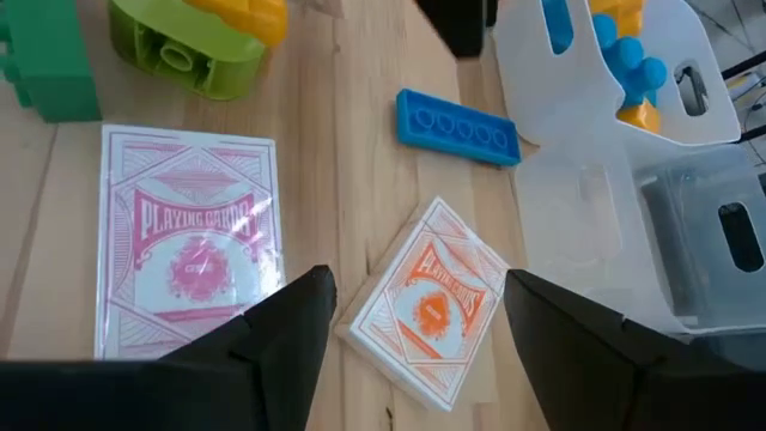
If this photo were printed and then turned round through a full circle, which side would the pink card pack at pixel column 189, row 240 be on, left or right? left
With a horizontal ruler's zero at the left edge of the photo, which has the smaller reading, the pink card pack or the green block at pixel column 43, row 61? the green block
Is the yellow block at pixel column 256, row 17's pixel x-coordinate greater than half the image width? no
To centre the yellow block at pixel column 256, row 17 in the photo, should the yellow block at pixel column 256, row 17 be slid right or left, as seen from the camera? right
